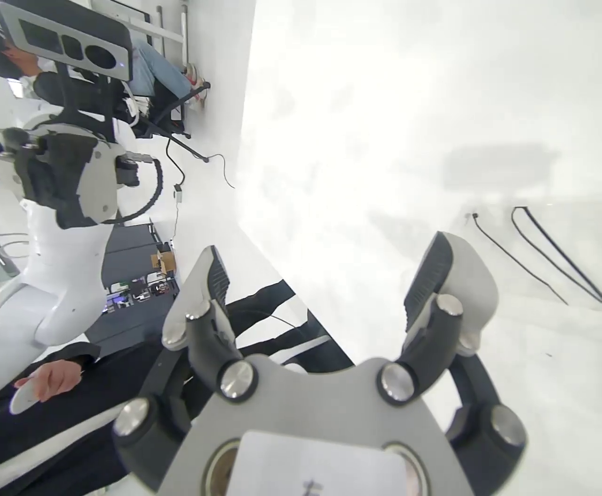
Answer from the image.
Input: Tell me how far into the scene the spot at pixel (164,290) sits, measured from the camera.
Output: about 4003mm
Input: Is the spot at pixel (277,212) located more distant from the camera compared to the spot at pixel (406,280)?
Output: yep
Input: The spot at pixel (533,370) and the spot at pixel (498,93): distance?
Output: about 247mm
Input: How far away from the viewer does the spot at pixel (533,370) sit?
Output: about 193mm
